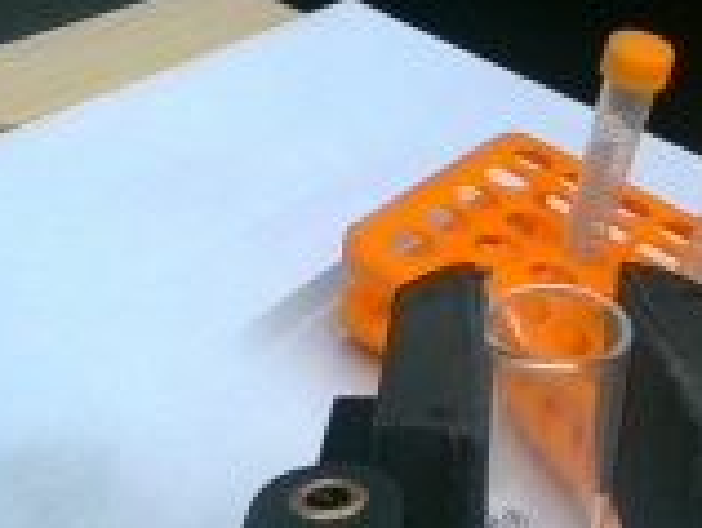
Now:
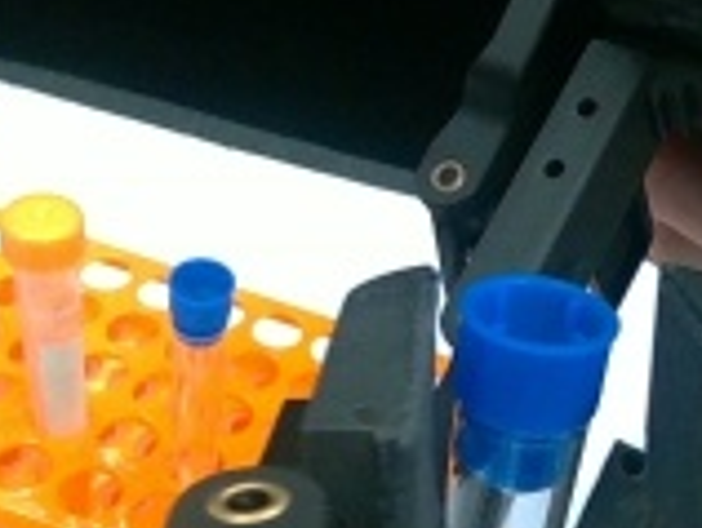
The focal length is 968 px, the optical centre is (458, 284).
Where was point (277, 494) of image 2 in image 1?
on the gripper
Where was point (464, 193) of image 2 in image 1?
moved
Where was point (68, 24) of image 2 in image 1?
hidden
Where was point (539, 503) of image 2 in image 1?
moved
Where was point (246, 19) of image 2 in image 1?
hidden
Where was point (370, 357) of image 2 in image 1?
on the gripper
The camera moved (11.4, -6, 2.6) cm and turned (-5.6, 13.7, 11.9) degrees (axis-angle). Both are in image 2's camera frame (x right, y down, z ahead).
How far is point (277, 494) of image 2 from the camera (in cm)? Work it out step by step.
Same point in image 1: it moves with the camera, so can't triangulate
Depth by eye ≈ 7.3 cm
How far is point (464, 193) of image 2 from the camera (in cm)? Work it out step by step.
Same point in image 1: it moved, so can't triangulate
Depth by eye ≈ 14.0 cm
